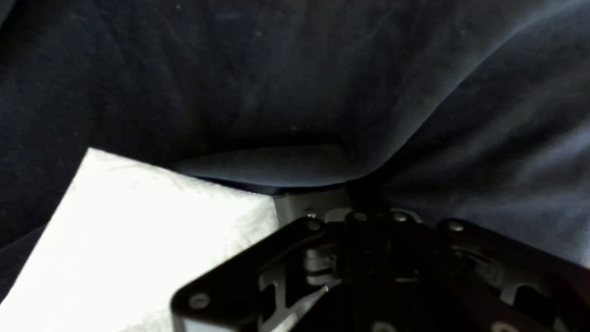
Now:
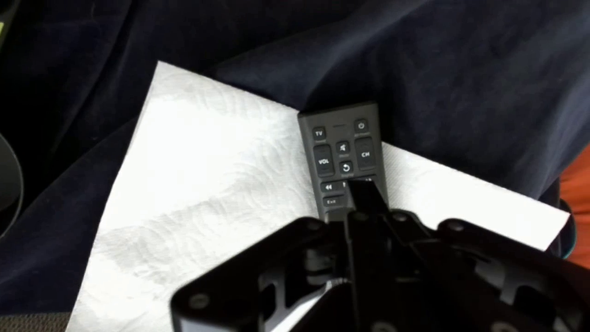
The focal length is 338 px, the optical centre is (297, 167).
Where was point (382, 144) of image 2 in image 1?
hidden
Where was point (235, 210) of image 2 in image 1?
out of view
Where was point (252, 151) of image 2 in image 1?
hidden
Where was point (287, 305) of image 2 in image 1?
on the gripper
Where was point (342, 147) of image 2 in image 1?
hidden
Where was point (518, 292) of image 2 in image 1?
on the gripper
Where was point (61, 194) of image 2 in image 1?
out of view
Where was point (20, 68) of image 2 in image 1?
out of view
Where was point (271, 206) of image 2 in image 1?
out of view
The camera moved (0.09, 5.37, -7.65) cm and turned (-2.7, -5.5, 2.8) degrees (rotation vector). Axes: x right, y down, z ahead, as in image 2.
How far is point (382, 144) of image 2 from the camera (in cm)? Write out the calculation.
In image 1: hidden, so can't triangulate
Depth by eye: about 21.5 cm
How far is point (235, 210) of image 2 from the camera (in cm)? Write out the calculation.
In image 1: out of view, so can't triangulate
Depth by eye: about 21.9 cm
